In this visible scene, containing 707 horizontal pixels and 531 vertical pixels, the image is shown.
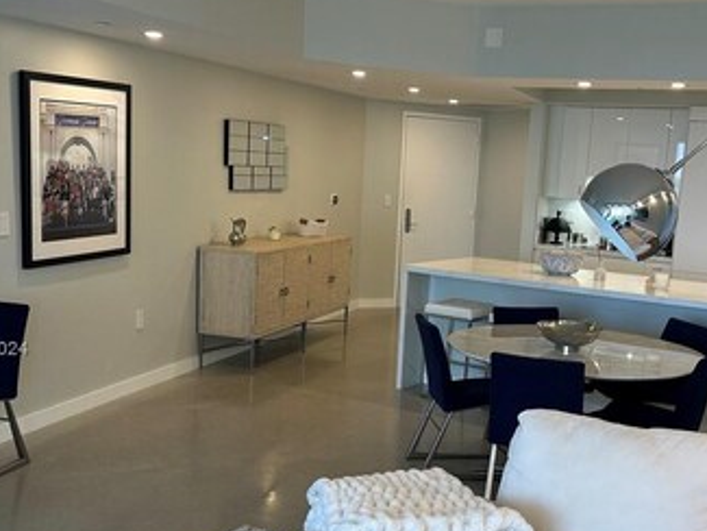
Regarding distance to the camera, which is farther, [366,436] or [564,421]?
[366,436]

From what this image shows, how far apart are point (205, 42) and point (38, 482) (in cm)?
269

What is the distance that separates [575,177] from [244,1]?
11.4ft

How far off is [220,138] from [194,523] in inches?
144

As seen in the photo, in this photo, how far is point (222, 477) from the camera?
4565 mm

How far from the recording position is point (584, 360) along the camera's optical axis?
409cm

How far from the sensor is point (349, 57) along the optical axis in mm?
6206

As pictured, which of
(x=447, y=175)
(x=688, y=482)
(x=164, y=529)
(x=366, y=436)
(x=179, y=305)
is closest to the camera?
(x=688, y=482)

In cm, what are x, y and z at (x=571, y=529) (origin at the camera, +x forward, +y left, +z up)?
(270, -66, -80)

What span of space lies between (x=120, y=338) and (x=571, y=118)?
410cm

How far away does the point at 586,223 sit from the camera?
326 inches

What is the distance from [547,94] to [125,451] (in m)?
4.63

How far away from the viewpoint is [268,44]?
18.9 feet

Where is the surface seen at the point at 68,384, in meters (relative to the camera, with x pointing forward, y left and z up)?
(5.60, 1.67, -0.71)

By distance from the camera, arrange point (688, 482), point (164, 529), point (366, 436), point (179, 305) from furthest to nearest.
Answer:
point (179, 305) > point (366, 436) > point (164, 529) > point (688, 482)

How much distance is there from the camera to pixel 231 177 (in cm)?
717

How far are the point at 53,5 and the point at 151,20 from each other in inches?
19.6

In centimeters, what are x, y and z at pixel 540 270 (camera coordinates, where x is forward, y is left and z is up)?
(616, -126, -4)

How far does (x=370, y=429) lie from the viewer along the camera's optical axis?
5.43m

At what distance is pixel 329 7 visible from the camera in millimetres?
6152

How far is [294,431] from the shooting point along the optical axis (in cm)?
535

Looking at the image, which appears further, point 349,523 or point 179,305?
point 179,305

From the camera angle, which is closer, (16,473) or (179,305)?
(16,473)
